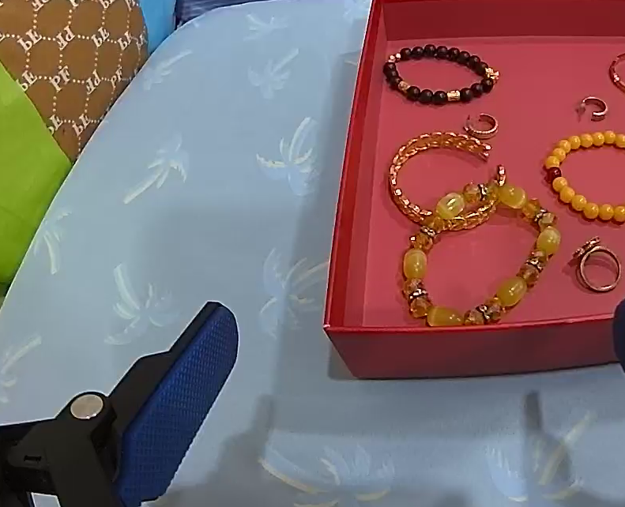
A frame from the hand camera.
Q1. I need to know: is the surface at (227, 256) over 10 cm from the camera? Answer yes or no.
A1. yes

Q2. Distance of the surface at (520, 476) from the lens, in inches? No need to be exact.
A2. 6 in

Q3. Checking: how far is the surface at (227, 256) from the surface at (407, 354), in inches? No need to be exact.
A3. 4 in

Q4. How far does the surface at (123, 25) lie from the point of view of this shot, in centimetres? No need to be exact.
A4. 34 cm

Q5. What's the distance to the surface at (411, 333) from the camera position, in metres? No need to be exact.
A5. 0.14 m

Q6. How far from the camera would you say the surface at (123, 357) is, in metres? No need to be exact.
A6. 0.22 m

